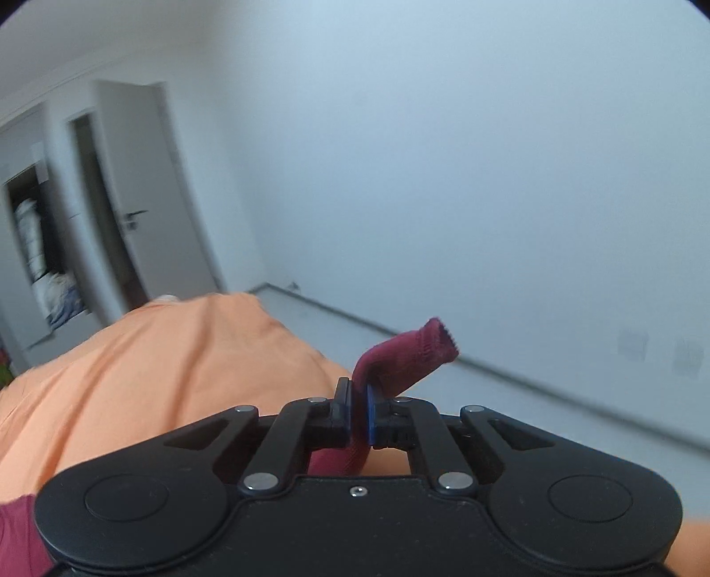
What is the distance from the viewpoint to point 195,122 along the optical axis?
2.076 m

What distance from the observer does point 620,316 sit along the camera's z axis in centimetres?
72.9

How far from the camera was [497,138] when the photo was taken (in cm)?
79.4

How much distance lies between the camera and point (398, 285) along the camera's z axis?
4.657 ft

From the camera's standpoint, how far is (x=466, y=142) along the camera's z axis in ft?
2.846

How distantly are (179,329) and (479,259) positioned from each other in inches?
35.89

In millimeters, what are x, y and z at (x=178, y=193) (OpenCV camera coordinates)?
(-1321, -806, 2068)

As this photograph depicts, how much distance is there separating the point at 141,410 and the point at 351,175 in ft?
4.069

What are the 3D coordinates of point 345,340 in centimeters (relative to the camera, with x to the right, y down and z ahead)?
(-7.7, 18.2, 170.8)

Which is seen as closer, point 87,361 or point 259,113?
point 87,361

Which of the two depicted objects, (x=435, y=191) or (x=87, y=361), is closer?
(x=87, y=361)

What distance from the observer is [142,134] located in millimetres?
1681

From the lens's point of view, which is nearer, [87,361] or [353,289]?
[87,361]

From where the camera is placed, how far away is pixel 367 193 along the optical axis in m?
1.296

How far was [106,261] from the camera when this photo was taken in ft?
6.265

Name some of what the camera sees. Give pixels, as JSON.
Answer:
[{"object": "sleeve cuff", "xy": [426, 351]}]

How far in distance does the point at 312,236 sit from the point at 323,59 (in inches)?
37.58

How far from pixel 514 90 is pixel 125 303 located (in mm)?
2644
